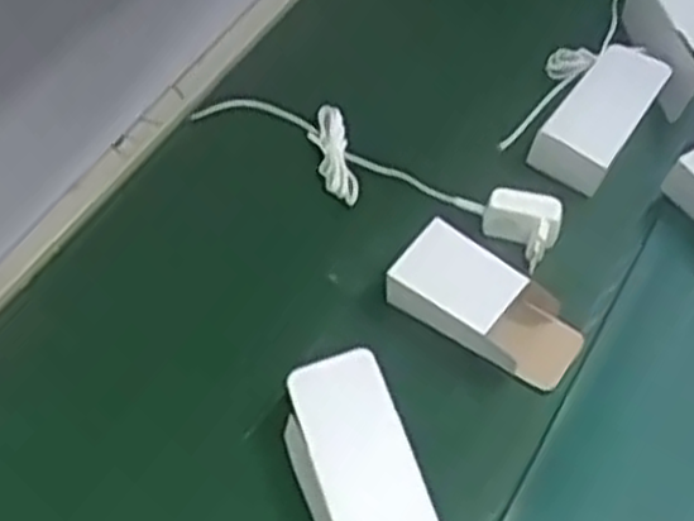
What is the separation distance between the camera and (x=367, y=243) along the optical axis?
808 millimetres

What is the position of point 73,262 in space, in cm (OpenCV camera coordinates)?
(-19.5, 0.1, 73.6)

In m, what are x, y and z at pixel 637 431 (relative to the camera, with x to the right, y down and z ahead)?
(0.232, 0.137, 0.786)

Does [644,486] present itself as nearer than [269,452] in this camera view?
No

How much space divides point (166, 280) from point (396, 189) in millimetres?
202

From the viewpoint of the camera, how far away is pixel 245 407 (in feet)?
2.342

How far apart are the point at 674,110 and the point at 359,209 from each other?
302 millimetres

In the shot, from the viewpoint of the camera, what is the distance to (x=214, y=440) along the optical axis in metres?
0.704

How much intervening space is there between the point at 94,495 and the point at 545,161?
440mm

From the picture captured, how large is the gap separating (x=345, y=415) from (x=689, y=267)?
1.016 feet

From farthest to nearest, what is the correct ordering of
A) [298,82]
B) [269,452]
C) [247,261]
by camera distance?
[298,82] > [247,261] > [269,452]

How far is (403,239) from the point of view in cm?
79.6

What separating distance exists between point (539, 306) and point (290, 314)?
0.191m

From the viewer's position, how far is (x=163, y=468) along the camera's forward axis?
0.712 m

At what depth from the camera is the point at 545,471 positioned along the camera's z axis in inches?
33.29

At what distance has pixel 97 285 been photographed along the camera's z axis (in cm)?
73.0

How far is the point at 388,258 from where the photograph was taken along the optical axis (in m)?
0.791

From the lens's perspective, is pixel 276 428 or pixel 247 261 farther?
pixel 247 261

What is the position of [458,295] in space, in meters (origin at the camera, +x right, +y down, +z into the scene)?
(0.083, 0.026, 0.740)

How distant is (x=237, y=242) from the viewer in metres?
0.794

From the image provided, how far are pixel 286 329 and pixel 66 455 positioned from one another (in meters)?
0.179

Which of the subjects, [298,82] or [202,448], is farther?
[298,82]

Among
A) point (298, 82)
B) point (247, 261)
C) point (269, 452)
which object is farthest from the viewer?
point (298, 82)
